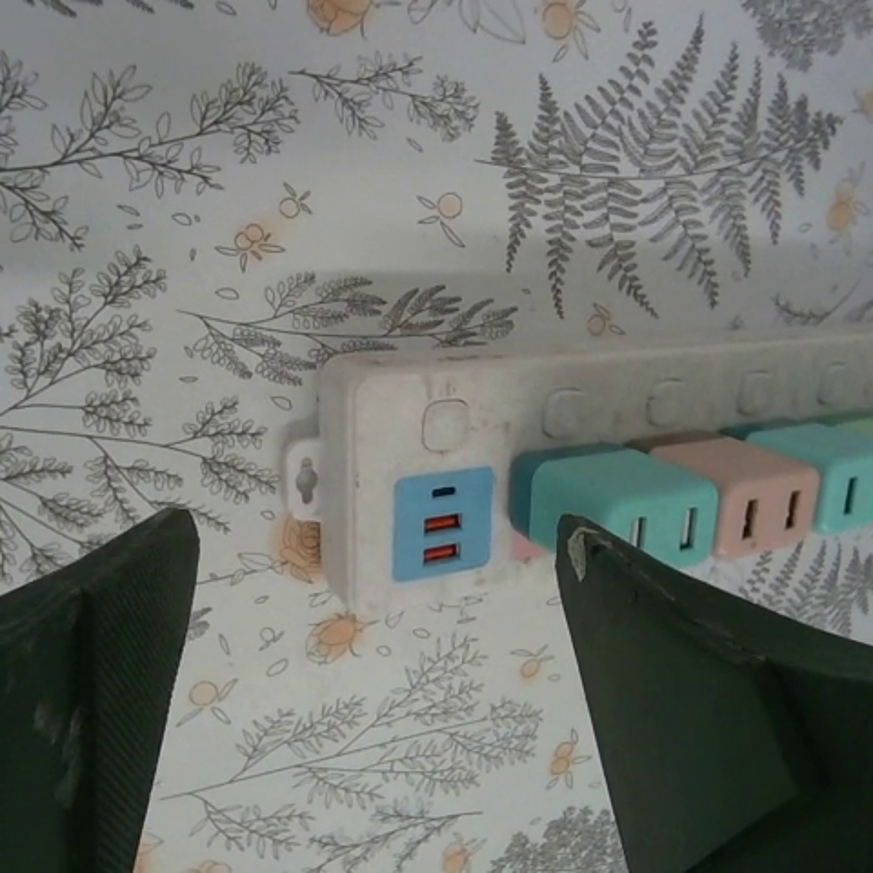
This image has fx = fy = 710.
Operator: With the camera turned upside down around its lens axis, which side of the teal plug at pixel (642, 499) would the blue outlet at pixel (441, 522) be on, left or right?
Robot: Right.
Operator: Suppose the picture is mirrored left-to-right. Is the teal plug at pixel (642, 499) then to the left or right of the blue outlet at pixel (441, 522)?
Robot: Left.
